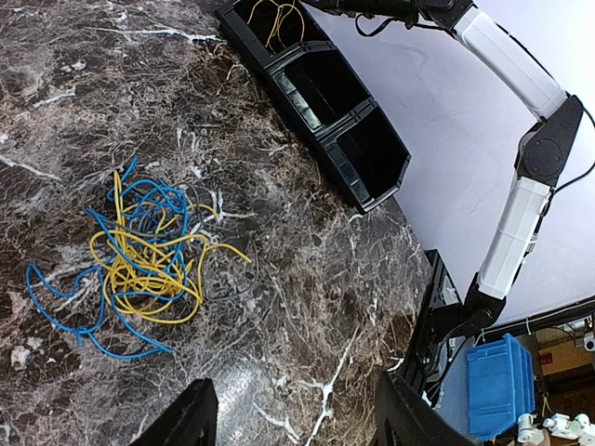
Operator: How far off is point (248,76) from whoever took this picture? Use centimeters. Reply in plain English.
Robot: The depth is 41 cm.
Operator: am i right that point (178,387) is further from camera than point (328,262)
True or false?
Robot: false
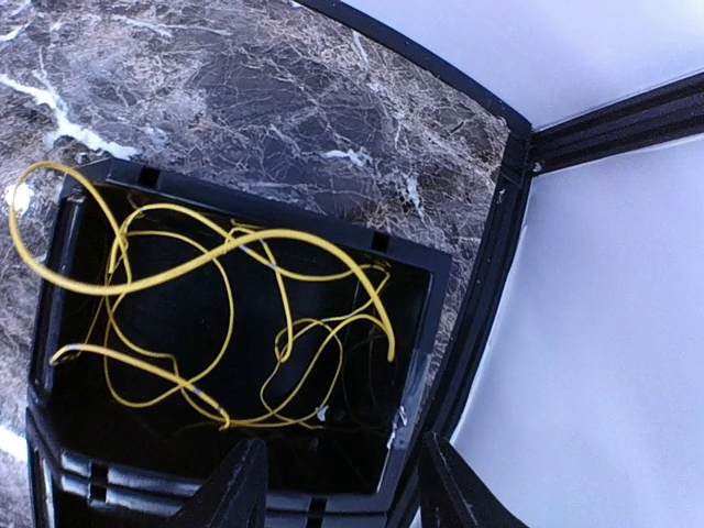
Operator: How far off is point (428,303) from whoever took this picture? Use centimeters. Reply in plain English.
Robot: The depth is 15 cm.
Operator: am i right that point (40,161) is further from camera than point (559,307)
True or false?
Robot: false
